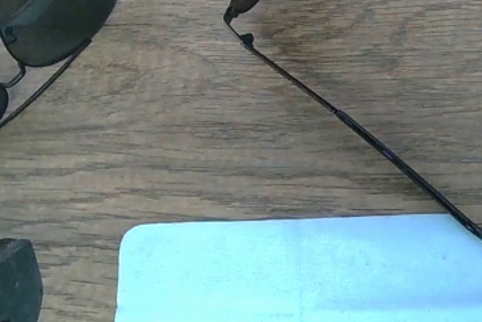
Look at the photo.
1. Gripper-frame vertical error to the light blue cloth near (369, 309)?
Estimate: 71 millimeters down.
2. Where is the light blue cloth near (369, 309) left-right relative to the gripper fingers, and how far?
Roughly 35 millimeters right for the light blue cloth near (369, 309).
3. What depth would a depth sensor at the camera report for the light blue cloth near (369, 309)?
Somewhere near 174 millimeters.
